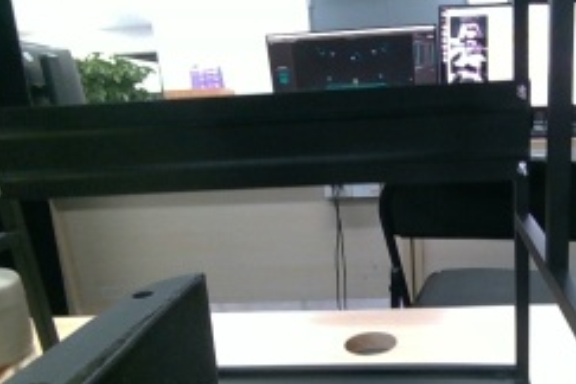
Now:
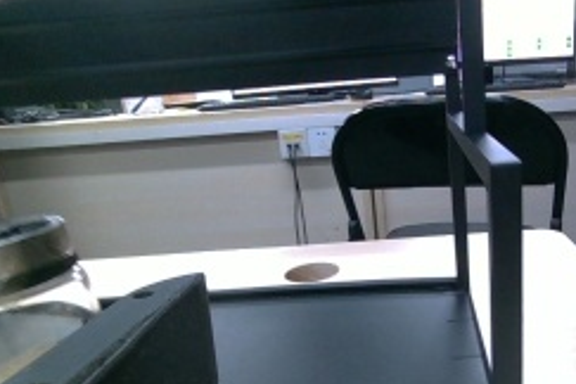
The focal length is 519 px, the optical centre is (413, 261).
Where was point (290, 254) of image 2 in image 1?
[346, 321]
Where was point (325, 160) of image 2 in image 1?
[368, 201]
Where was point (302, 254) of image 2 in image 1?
[358, 321]
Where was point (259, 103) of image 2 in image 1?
hidden
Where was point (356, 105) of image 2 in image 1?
hidden
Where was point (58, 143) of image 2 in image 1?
hidden
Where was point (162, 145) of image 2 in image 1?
hidden
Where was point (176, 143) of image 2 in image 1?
hidden
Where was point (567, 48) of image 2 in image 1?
out of view
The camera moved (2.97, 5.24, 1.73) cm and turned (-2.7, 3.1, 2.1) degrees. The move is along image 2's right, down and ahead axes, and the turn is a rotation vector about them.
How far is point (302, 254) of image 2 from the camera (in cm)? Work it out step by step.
In image 1: (358, 321)
Lens distortion: small
Without the rotation = (358, 321) rotated by (2.7, -3.1, -2.1) degrees = (332, 299)
Parallax in y = 299 − 254 = 45 px
Pixels from centre = 299 − 261 = 38 px
Depth = (focal length × move down − pixels from centre × move ahead) / parallax = (519 × 5.24 − 38 × 1.73) / 45 = (2719.56 − 65.74) / 45 = 2653.82 / 45 = 59.0 cm
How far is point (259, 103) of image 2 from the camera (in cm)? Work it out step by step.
In image 1: hidden, so can't triangulate
Depth by eye ≈ 182.5 cm
